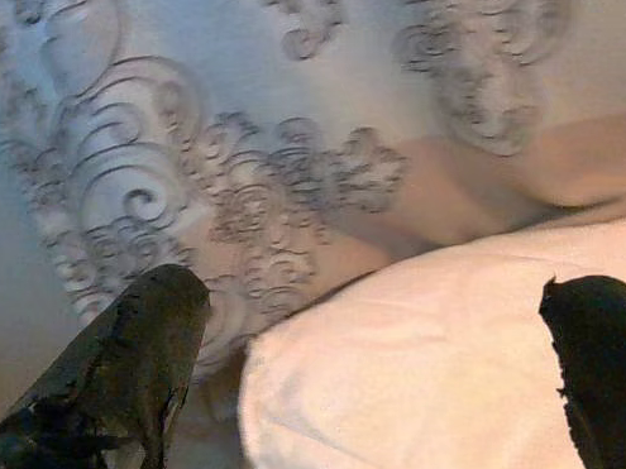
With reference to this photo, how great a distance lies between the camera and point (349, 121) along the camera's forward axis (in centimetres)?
34.2

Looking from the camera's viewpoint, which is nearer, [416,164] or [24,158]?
[24,158]

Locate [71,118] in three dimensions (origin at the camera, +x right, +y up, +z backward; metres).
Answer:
(-0.136, 0.065, -0.299)

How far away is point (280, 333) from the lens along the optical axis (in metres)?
0.364

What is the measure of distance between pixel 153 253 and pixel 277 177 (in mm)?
93

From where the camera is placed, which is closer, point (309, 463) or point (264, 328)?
point (309, 463)

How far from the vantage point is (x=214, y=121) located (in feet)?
1.036

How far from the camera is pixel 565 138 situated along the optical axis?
1.275 ft

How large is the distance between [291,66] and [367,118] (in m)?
0.062

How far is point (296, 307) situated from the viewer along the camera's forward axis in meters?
0.372

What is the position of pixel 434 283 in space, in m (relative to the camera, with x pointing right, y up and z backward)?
(0.091, -0.037, -0.382)

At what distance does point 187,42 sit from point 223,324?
0.181 m

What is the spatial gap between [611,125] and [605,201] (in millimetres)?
69

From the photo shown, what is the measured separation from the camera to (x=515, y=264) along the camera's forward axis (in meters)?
0.390

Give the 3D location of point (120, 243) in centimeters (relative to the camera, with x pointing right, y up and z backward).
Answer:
(-12.0, -0.6, -32.9)

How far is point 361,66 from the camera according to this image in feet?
1.066

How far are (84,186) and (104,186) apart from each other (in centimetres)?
1.2

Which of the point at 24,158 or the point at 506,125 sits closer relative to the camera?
the point at 24,158

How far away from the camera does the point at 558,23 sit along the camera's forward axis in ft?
1.114

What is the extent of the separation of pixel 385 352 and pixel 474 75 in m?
0.196

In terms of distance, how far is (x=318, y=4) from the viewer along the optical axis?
30.2cm
